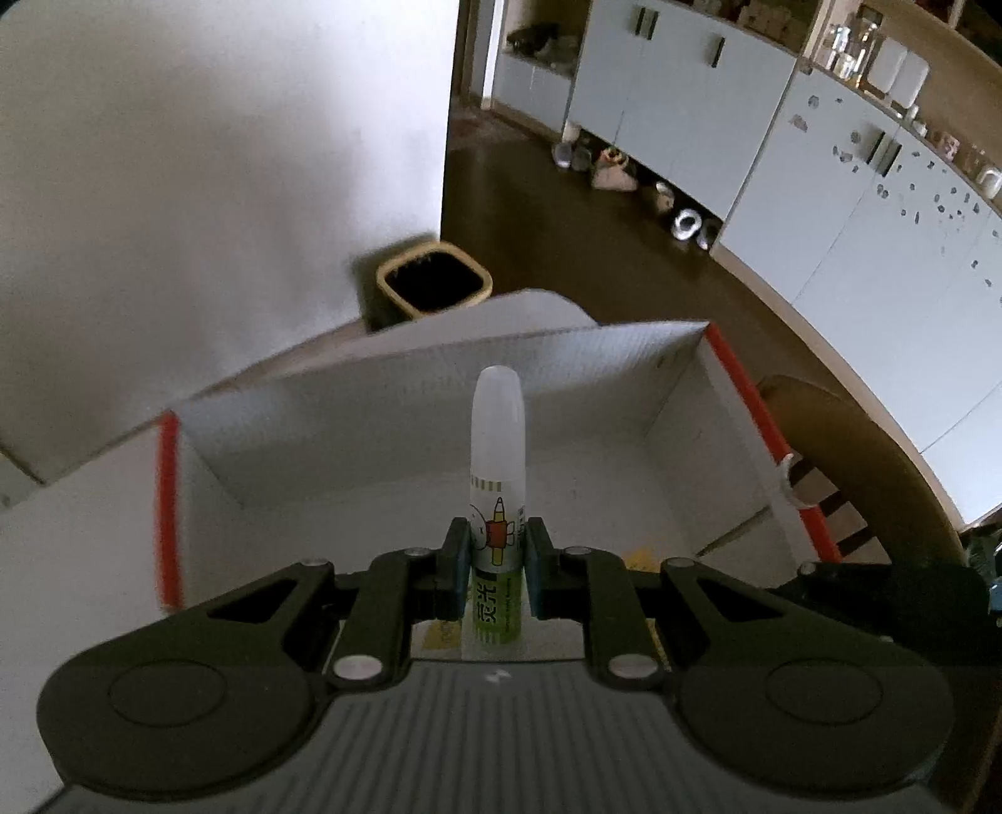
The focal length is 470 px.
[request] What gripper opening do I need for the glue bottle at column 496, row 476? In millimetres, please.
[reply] 15mm.
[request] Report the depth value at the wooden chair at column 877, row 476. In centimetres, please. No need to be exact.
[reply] 31cm.
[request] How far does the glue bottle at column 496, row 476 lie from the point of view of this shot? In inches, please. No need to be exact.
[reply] 5in.
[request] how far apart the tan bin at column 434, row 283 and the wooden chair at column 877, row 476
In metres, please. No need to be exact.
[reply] 1.01m.
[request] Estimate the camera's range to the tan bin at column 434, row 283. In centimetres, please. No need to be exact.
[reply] 111cm.
